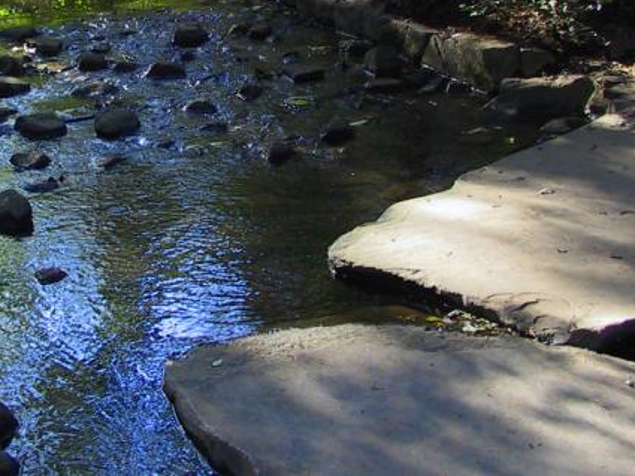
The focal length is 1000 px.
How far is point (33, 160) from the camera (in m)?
6.078
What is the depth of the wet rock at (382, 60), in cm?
782.4
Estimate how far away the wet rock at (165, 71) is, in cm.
798.0
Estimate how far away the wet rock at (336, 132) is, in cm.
635.2
